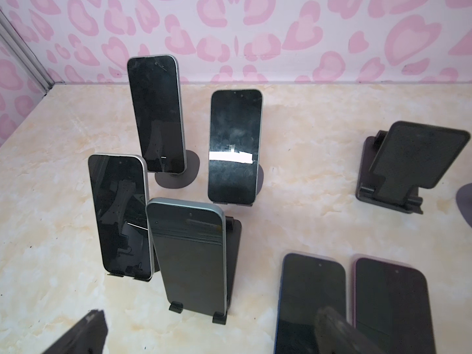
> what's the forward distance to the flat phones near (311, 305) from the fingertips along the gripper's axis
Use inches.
4.3 in.
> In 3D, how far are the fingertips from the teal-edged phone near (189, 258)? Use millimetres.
118 mm.
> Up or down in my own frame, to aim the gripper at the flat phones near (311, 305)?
Down.
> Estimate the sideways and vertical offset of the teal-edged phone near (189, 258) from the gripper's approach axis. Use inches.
Left: 0.7 in, down: 2.2 in.
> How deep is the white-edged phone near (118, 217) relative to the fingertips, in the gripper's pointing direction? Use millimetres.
161 mm.
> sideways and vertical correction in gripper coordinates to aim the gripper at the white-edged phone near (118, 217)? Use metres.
Left: 0.105 m, down: 0.050 m.
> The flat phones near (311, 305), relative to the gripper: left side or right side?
Right.
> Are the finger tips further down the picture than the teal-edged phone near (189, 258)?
Yes.
